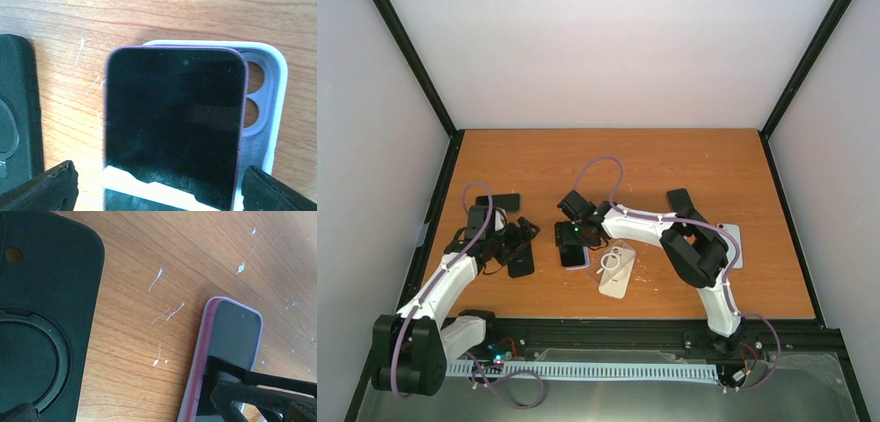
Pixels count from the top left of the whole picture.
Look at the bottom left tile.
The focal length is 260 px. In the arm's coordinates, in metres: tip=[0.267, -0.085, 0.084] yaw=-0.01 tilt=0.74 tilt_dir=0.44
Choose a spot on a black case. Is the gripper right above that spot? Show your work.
Black case: pixel (14, 330)
Where the gripper would land: (88, 374)
Error right in the image ≈ -0.035 m
Error up in the image ≈ 0.029 m
Image right, in the arm's axes = (cos(yaw), sin(yaw)) = (cos(-0.01), sin(-0.01)) = (1.000, -0.010)
Image up, in the arm's axes = (-sin(yaw), cos(yaw)) = (0.010, 1.000)
Move = error right × image right + error up × image up = -0.035 × (1.000, -0.010) + 0.029 × (0.010, 1.000) = (-0.035, 0.029) m
Target = tip + move = (0.267, -0.085) + (-0.035, 0.029) = (0.232, -0.056) m
Distance to move = √((-0.035)² + 0.029²) = 0.045 m
Lined up (within 0.02 m)? 0.045 ≥ 0.02, so no
